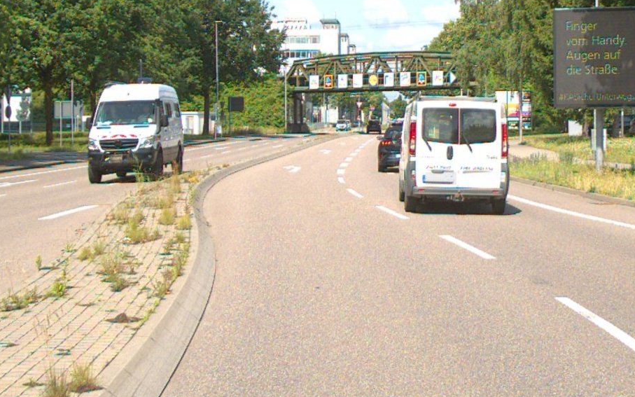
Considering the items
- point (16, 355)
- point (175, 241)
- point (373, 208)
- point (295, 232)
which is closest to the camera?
point (16, 355)

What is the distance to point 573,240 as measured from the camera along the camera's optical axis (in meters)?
15.6

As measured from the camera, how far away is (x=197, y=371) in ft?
23.6

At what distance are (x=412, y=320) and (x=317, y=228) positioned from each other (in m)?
8.32

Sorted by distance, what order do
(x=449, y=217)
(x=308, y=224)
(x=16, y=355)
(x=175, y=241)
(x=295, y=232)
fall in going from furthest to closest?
(x=449, y=217) → (x=308, y=224) → (x=295, y=232) → (x=175, y=241) → (x=16, y=355)

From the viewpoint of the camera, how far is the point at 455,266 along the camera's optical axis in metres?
12.5

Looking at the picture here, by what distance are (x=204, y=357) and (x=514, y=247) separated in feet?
25.3

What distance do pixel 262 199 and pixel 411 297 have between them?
46.0 ft

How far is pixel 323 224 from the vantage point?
17.8m

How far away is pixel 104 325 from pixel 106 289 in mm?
1884

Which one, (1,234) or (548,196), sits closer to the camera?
(1,234)

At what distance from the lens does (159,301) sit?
8.74 meters

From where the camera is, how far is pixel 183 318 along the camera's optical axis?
8354 millimetres

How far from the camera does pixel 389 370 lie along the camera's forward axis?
284 inches

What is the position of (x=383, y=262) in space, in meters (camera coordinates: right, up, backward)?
(0.75, -0.70, -12.84)

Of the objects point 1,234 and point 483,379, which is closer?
point 483,379

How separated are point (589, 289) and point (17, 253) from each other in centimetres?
724

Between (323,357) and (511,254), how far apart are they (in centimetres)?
648

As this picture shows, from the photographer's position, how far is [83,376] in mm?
5893

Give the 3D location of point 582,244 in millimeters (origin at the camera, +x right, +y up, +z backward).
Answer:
(3565, -595, -15065)

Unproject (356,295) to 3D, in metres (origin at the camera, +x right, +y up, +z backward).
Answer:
(0.35, -0.83, -10.28)

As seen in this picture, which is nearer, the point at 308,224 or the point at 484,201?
the point at 308,224

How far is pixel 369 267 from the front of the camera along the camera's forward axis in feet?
40.8
